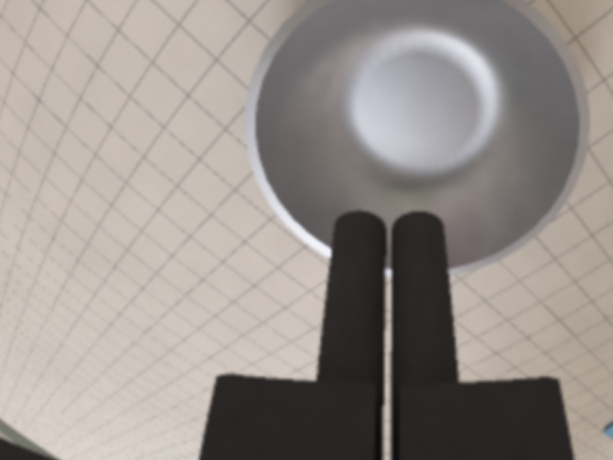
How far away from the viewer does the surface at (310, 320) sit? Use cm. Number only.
20.5

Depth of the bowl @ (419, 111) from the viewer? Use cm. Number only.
13.0

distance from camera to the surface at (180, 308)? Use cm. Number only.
22.1

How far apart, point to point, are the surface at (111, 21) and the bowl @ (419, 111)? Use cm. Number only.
10.9

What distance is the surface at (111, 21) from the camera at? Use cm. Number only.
13.6

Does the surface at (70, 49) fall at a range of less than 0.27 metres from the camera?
yes

